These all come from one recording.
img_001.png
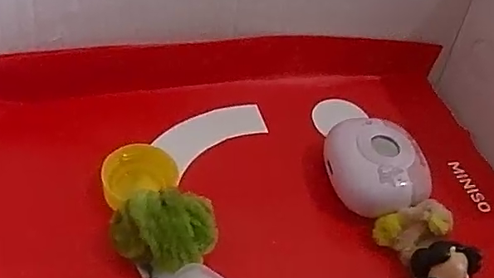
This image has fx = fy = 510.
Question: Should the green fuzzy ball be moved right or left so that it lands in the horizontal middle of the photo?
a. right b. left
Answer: a.

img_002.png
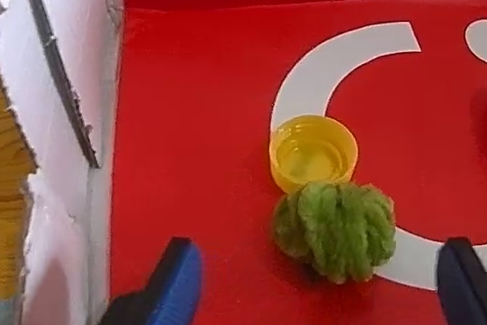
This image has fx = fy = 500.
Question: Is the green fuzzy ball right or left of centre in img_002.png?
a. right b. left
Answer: a.

